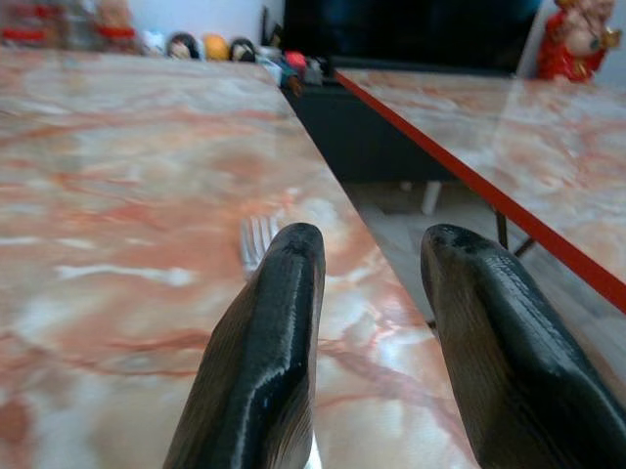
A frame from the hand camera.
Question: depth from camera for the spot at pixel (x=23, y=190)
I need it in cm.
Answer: 30 centimetres

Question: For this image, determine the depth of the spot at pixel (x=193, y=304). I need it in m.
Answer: 0.21 metres

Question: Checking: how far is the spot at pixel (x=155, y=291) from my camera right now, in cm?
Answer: 22 centimetres

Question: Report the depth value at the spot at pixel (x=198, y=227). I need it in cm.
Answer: 28 centimetres

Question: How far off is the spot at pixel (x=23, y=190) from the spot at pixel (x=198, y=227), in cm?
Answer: 14 centimetres

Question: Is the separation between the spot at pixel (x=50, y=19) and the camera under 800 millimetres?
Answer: no

